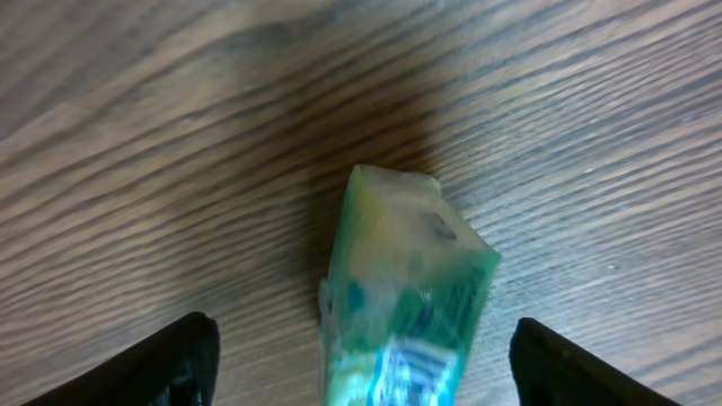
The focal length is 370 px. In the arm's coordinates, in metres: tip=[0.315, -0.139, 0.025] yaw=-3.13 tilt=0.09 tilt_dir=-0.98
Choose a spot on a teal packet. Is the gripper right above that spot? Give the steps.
Teal packet: at (395, 327)
Spot straight below the gripper: (365, 263)
Offset right in the image ~ 0.008 m
Offset up in the image ~ 0.015 m (as if seen from straight overhead; perspective puts the point's pixel below the landing spot)
Image right, in the arm's axes = (cos(yaw), sin(yaw)) = (cos(-3.13), sin(-3.13)) = (-1.000, -0.012)
Image up, in the arm's axes = (-sin(yaw), cos(yaw)) = (0.012, -1.000)
Move = offset right * image right + offset up * image up = 0.008 * (-1.000, -0.012) + 0.015 * (0.012, -1.000) = (-0.008, -0.015) m
Target = tip + move = (0.315, -0.139) + (-0.008, -0.015) = (0.307, -0.154) m
Distance to move = sqrt((-0.008)**2 + (-0.015)**2) = 0.017 m
Lined up (within 0.02 m)? 0.017 < 0.02, so yes
